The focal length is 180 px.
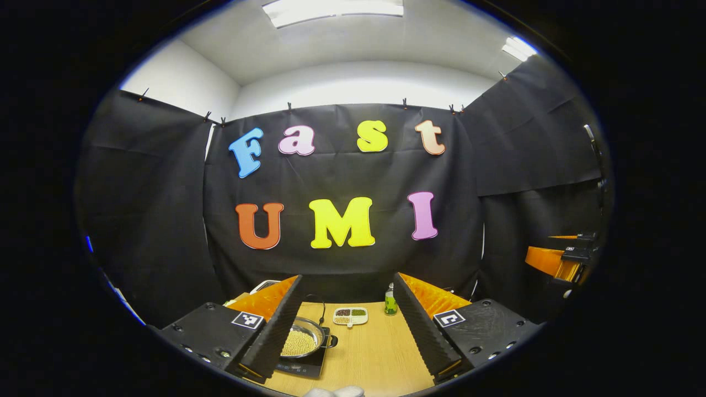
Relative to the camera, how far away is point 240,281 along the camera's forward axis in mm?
815

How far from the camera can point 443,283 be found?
0.806 meters

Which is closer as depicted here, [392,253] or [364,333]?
[364,333]

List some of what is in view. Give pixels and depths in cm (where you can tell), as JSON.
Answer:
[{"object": "wooden table", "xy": [374, 352]}, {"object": "green bottle", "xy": [390, 302], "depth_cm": 60.6}, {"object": "black induction cooktop", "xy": [301, 368]}, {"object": "steel pot", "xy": [300, 339]}, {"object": "stubby side handle", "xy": [333, 340]}]

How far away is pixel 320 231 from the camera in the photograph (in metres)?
0.886

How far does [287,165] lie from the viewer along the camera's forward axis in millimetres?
928

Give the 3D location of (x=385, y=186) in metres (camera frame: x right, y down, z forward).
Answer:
(0.181, -0.089, 0.927)

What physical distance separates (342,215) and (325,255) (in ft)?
0.828

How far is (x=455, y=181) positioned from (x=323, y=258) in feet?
2.908

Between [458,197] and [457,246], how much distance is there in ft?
1.047

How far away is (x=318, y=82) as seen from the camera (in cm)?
116.4

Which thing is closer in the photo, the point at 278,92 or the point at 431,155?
the point at 431,155

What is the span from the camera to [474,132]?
0.855 m

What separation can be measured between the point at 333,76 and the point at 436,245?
1.669 meters

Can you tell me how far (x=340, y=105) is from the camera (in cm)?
98.8

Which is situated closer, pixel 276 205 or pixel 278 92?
pixel 276 205

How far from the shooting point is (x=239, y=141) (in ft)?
3.109

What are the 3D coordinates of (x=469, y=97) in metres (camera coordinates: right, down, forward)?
(1.076, -1.075, 1.067)
